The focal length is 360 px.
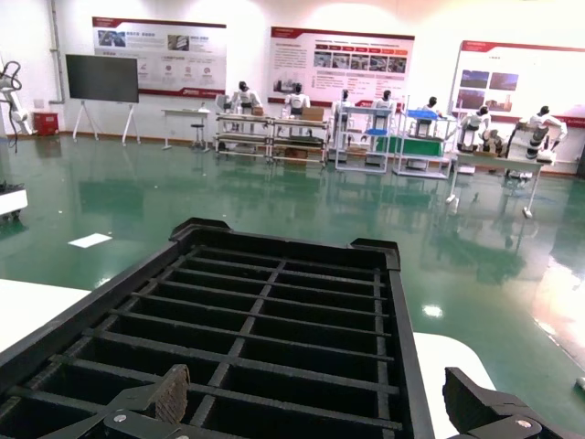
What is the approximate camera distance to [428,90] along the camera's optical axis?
6.499 m

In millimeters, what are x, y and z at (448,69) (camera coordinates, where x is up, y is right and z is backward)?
(2733, 2754, -6356)

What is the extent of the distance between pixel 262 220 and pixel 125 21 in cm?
587.5

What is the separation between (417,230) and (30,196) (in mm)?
4023

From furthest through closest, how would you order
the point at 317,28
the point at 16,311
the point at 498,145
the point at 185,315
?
1. the point at 317,28
2. the point at 498,145
3. the point at 16,311
4. the point at 185,315

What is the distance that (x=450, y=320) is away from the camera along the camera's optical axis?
2.019 m

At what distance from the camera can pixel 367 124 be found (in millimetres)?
6655

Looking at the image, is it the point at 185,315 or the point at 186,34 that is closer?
the point at 185,315

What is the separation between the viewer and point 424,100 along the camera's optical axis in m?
6.549

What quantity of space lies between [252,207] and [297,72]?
3864 mm

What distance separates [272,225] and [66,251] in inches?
66.55

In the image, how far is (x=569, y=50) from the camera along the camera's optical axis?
5.958 meters

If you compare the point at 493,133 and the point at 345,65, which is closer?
the point at 493,133

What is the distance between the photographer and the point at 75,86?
6.777 meters

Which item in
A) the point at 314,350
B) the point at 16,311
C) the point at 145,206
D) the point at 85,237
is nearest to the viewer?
the point at 314,350

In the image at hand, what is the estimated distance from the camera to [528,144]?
4.827m

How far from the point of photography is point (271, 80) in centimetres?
684.3

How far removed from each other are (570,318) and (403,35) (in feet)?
18.924

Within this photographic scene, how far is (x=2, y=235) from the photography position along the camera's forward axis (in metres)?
2.667

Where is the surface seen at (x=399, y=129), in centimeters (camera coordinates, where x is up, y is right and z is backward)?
(170.4, 194.5, -659.4)

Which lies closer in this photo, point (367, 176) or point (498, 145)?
point (498, 145)

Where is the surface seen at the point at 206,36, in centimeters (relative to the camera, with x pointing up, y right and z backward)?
(353.3, -167.9, -676.5)

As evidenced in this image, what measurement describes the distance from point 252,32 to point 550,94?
213.02 inches
